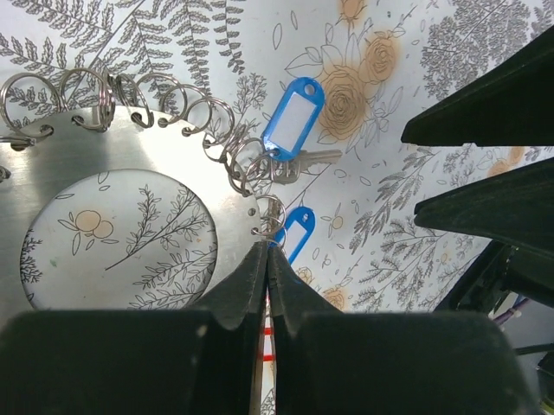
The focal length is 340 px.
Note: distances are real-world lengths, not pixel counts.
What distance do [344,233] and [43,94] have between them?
0.186m

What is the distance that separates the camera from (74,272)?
151 millimetres

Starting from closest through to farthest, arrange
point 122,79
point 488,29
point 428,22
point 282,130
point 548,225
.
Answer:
1. point 548,225
2. point 122,79
3. point 282,130
4. point 428,22
5. point 488,29

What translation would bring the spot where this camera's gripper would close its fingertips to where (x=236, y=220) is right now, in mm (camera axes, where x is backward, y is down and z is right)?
(-39, -12, -17)

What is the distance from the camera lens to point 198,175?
6.70 inches

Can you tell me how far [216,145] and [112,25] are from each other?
0.217ft

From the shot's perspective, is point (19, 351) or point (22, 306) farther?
point (22, 306)

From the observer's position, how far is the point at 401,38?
0.219 meters

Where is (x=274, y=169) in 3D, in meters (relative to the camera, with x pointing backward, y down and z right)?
(-0.193, -0.023, 0.003)

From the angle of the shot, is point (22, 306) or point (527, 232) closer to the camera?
point (527, 232)

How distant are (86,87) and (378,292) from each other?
24.4 cm

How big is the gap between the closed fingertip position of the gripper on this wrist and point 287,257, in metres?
0.065

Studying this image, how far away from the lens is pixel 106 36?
0.445 feet

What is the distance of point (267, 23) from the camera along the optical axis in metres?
0.169

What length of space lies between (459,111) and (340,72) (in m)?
0.086

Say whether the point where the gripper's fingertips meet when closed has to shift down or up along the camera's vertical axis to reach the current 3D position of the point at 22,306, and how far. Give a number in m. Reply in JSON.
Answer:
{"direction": "down", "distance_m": 0.023}

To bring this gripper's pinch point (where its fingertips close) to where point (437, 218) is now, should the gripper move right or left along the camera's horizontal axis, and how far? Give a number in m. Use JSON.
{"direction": "right", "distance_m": 0.062}

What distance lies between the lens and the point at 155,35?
14.4 cm

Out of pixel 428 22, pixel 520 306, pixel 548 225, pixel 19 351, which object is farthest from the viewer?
pixel 520 306

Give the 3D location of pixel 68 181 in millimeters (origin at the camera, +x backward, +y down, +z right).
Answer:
(-140, -12, -84)

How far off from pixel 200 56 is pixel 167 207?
2.86 inches

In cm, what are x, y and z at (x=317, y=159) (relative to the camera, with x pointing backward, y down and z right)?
(-20.7, -3.1, 2.9)

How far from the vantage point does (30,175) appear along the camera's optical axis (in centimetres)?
13.3

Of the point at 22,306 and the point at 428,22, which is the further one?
the point at 428,22

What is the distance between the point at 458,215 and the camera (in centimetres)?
11.9

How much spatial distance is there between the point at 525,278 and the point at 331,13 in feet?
1.100

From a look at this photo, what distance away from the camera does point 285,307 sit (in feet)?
0.257
